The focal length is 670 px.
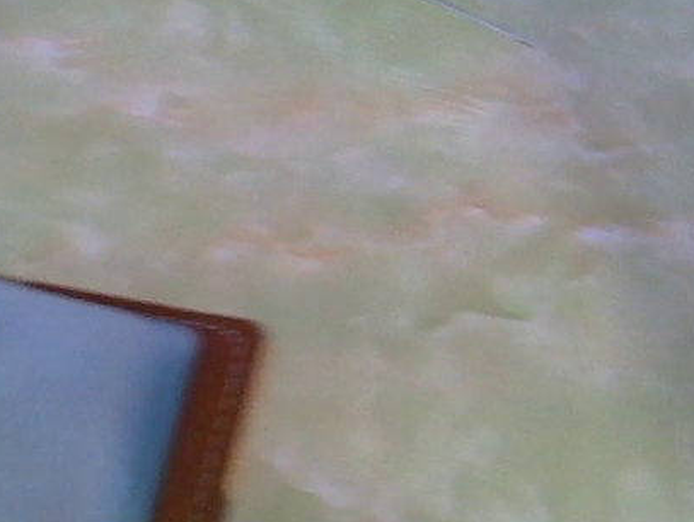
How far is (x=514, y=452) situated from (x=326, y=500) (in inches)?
1.84

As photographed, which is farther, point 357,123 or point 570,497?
point 357,123

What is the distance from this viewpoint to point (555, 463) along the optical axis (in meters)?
0.160

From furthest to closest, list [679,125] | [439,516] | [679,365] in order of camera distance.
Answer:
1. [679,125]
2. [679,365]
3. [439,516]

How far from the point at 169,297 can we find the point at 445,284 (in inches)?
2.69

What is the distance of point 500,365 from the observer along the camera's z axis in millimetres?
165

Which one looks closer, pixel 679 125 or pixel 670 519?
pixel 670 519

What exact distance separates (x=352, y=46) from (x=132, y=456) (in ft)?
0.422

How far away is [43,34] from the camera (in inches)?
6.79

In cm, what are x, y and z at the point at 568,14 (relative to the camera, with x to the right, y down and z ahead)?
(6.4, -7.1, 20.3)

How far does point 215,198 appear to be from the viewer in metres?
0.166

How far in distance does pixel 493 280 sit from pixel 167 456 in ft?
0.329

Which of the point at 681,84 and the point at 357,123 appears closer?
the point at 357,123

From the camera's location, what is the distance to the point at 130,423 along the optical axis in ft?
0.336

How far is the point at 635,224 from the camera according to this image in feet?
0.606

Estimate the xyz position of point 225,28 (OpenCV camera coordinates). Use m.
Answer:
(-0.033, -0.062, 0.182)

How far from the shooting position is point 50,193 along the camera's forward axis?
0.522 ft

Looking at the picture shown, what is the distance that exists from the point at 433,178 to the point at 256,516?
3.78 inches

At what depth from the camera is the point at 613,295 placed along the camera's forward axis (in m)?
0.177

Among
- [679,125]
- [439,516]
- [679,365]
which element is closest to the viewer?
[439,516]

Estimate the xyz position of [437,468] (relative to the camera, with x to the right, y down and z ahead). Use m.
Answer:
(0.021, 0.049, 0.154)

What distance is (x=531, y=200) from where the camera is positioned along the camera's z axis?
0.181m
